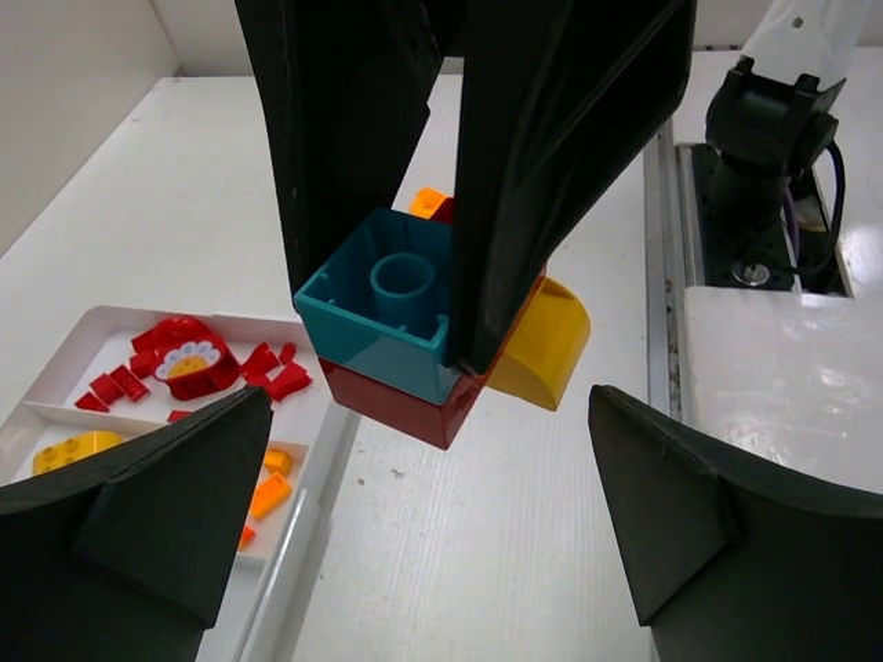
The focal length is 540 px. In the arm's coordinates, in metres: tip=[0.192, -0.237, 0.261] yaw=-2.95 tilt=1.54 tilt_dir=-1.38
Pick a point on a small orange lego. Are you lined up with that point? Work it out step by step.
Small orange lego: pixel (273, 490)
Spot straight below the gripper: (424, 397)
Offset right in the picture ≈ -0.149 m
Offset up in the picture ≈ 0.072 m, after correcting for the viewing angle (in raw pixels, the point is below the landing spot)
Picture right, in the arm's axes = (cos(yaw), sin(yaw)) = (cos(-2.95), sin(-2.95)) = (-0.982, -0.190)
Picture up, in the arm's axes = (-sin(yaw), cos(yaw)) = (0.190, -0.982)
Move = offset right × picture right + offset up × picture up = -0.149 × (-0.982, -0.190) + 0.072 × (0.190, -0.982) = (0.160, -0.042) m
Target = tip + move = (0.192, -0.237) + (0.160, -0.042) = (0.352, -0.279) m
Distance to move = √(0.160² + (-0.042)²) = 0.165 m
Lined up (within 0.02 m)? 0.165 ≥ 0.02, so no
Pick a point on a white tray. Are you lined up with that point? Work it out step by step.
White tray: pixel (253, 640)
Spot straight below the gripper: (424, 397)
Offset right in the picture ≈ -0.134 m
Offset up in the picture ≈ -0.028 m
Picture right, in the arm's axes = (cos(yaw), sin(yaw)) = (cos(-2.95), sin(-2.95)) = (-0.982, -0.190)
Picture up, in the arm's axes = (-sin(yaw), cos(yaw)) = (0.190, -0.982)
Move = offset right × picture right + offset up × picture up = -0.134 × (-0.982, -0.190) + (-0.028) × (0.190, -0.982) = (0.126, 0.053) m
Target = tip + move = (0.192, -0.237) + (0.126, 0.053) = (0.318, -0.184) m
Distance to move = √(0.126² + 0.053²) = 0.137 m
Lined up (within 0.02 m)? 0.137 ≥ 0.02, so no
